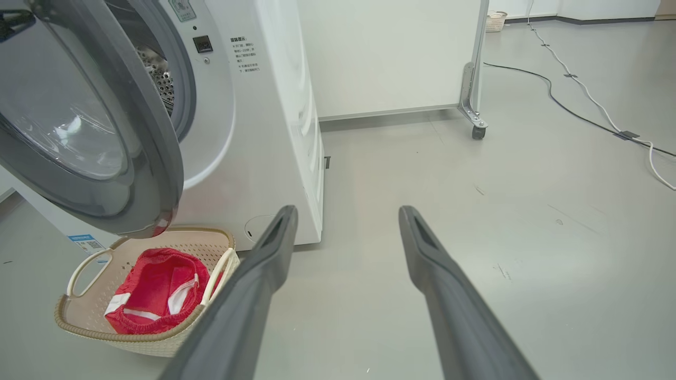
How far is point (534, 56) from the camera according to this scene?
1.56 meters

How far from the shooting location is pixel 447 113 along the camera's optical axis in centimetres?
110.7

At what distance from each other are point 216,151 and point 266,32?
217 millimetres

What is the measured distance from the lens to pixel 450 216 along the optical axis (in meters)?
0.66

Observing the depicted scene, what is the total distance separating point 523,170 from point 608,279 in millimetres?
368

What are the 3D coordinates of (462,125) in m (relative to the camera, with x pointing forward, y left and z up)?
(1.015, -0.490, 0.248)

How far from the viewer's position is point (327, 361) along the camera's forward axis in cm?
43.3

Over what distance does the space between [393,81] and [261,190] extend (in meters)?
0.70

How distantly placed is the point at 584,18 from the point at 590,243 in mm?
2985

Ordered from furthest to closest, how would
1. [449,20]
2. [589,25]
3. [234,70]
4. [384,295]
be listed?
1. [589,25]
2. [449,20]
3. [384,295]
4. [234,70]

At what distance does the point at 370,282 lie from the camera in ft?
1.77

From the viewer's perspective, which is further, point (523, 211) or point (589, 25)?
point (589, 25)

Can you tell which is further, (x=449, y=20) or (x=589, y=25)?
(x=589, y=25)

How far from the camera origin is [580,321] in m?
0.43

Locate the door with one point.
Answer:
(158,148)

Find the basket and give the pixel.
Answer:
(84, 326)

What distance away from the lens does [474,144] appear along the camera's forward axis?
2.971ft

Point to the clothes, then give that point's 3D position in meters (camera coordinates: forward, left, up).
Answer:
(152, 295), at (0.433, 0.311, -0.180)

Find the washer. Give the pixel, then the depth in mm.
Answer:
(274,106), 390 mm

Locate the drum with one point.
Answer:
(161, 78)

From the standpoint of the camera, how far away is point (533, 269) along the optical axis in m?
0.52

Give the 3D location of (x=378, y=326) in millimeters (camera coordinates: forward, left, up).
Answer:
(468, -75, -248)
